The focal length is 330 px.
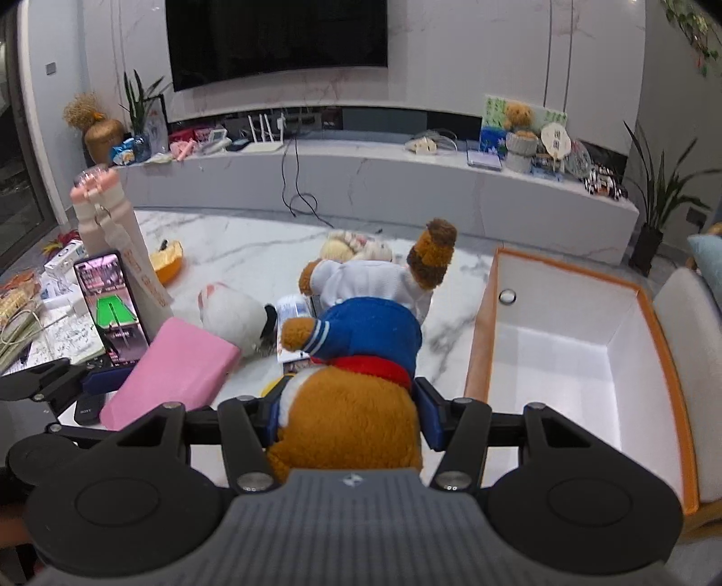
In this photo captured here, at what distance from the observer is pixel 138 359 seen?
0.379m

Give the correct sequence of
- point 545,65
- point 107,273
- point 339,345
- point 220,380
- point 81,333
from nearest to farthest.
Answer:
point 339,345 < point 220,380 < point 107,273 < point 81,333 < point 545,65

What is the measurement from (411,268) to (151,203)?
2194mm

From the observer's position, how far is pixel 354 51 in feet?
3.764

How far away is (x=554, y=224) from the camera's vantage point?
4.064ft

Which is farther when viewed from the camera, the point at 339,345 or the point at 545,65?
the point at 545,65

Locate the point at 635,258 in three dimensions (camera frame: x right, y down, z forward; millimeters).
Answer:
(1355, -225, 1214)

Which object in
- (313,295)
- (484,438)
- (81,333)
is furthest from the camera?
(81,333)

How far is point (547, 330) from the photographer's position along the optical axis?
16.20 inches

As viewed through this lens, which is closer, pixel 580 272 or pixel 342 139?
pixel 580 272

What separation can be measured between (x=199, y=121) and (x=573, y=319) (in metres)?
2.091

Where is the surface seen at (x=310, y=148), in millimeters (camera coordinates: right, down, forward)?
(-208, -718, 1435)

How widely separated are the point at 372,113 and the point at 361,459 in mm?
1657

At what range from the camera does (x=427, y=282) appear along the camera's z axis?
127 mm

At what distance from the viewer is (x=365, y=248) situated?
47.8 cm

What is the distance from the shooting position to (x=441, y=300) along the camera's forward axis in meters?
0.479

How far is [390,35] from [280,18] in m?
0.502

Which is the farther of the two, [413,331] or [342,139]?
[342,139]

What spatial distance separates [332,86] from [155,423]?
5.487 ft

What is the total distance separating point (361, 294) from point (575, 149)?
158.7cm

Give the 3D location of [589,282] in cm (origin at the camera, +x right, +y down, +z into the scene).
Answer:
(28.7, -2.7, 34.4)

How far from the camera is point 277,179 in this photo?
4.873 ft

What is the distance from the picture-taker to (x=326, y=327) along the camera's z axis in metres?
0.112
